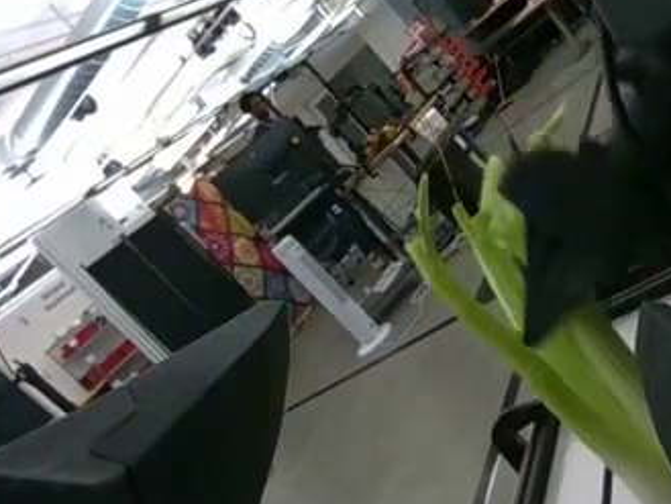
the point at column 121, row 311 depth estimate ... 4.95 m
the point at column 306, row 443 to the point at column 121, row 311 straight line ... 1.90 m
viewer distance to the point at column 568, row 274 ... 0.26 m
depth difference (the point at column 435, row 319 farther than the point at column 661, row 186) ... 3.46 m
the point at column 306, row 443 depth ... 3.81 m
